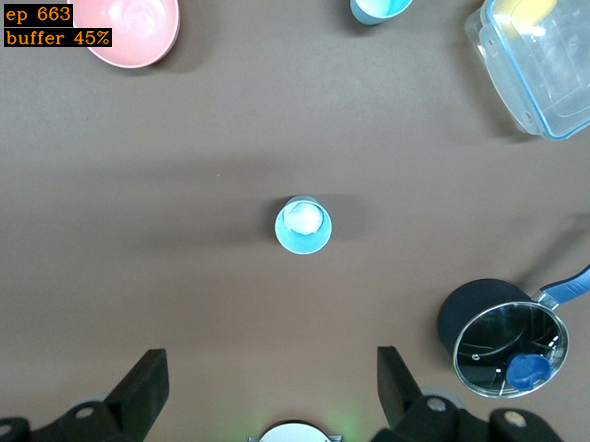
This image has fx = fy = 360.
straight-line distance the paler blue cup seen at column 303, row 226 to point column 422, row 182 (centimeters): 19.5
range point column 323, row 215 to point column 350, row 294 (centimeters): 15.8
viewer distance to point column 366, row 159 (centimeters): 54.1
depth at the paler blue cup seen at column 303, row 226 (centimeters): 54.9
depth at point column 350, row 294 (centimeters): 60.9
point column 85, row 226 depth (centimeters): 57.9
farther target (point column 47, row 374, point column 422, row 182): point column 47, row 374
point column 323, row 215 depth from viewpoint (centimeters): 54.0
